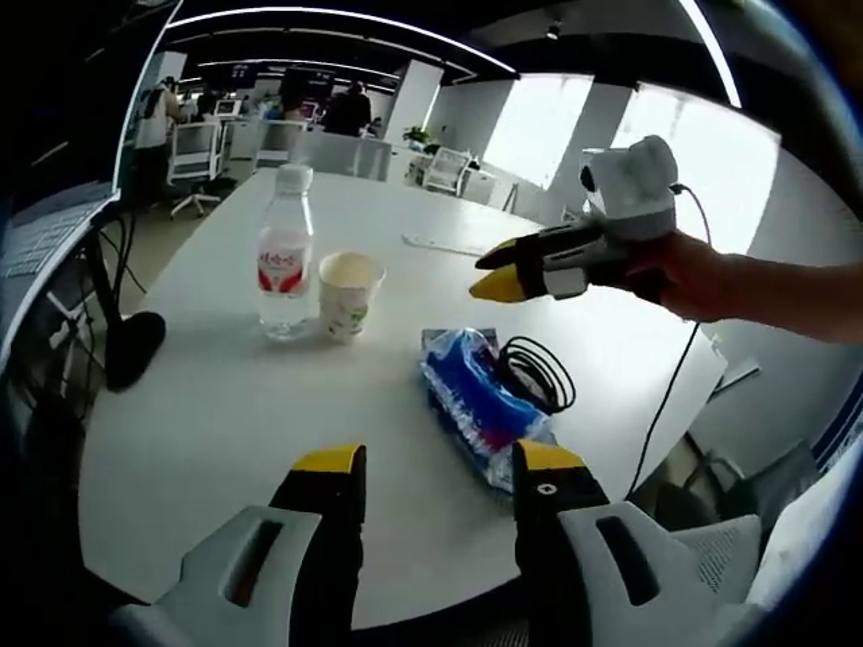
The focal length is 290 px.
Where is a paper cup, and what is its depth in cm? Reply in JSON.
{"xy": [352, 276], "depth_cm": 30.1}
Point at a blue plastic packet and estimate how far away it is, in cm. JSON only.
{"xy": [478, 410], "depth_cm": 25.5}
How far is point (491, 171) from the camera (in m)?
3.899
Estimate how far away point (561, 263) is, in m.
0.198
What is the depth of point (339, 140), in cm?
93.4
